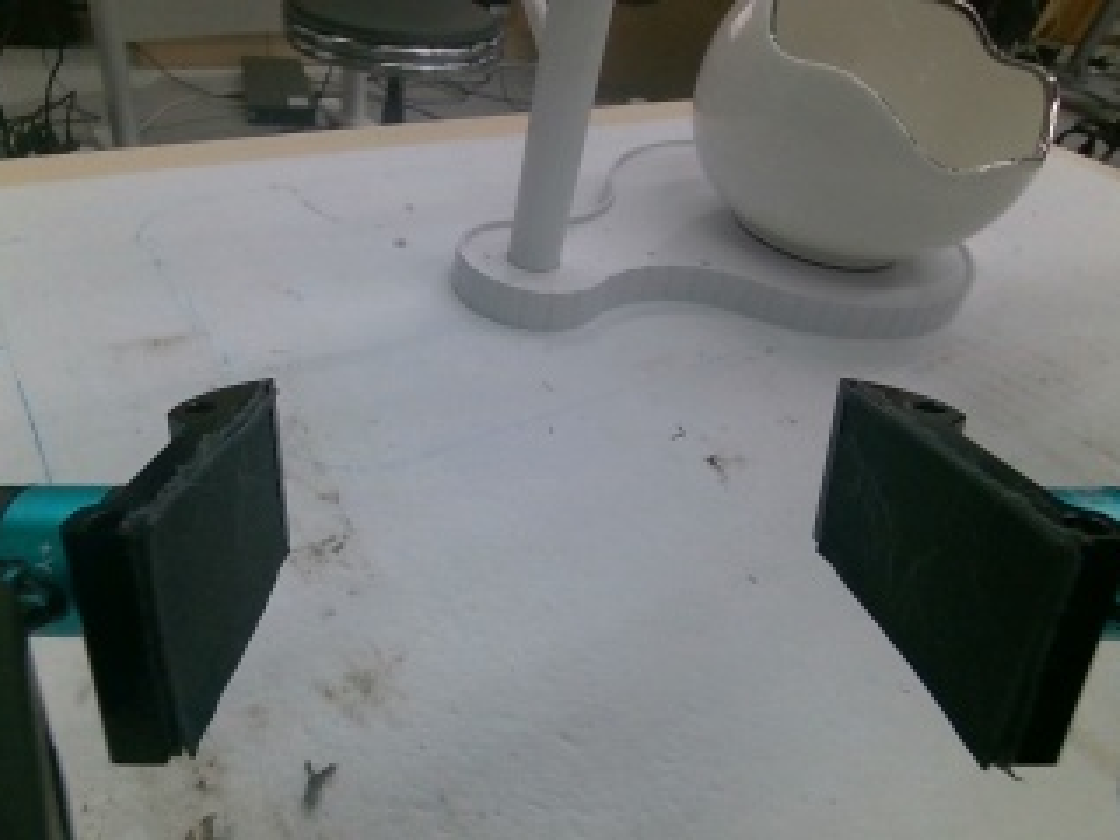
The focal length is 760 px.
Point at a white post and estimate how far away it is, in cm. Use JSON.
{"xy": [572, 103], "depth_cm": 24.7}
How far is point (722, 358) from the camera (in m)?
0.279
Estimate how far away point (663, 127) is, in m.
0.475
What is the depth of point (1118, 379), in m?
0.306
